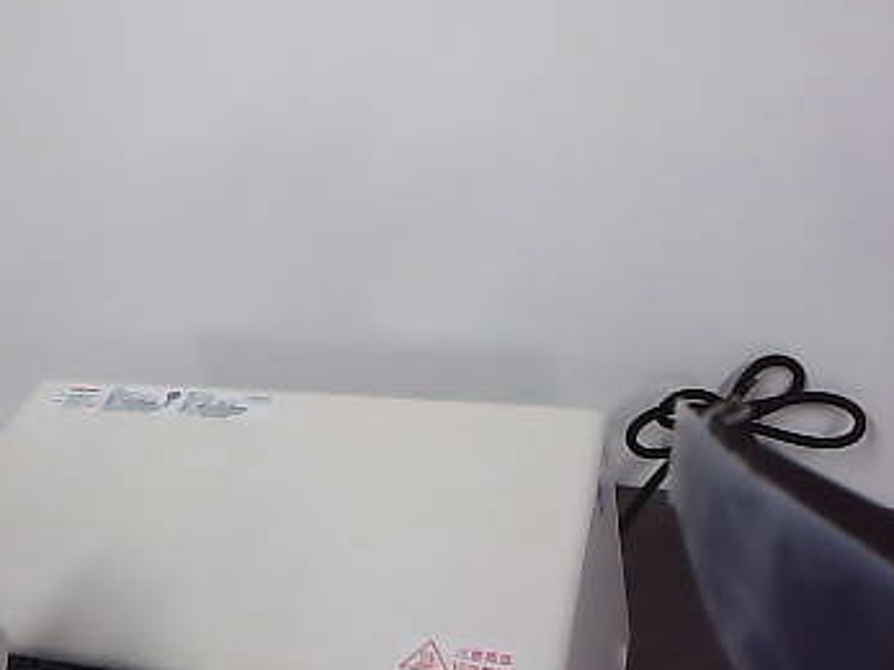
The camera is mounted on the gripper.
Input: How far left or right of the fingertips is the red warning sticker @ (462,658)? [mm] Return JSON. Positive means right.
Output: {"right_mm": 75}
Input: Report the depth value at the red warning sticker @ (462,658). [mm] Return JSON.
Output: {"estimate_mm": 495}
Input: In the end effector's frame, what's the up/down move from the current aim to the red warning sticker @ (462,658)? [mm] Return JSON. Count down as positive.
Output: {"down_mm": 282}
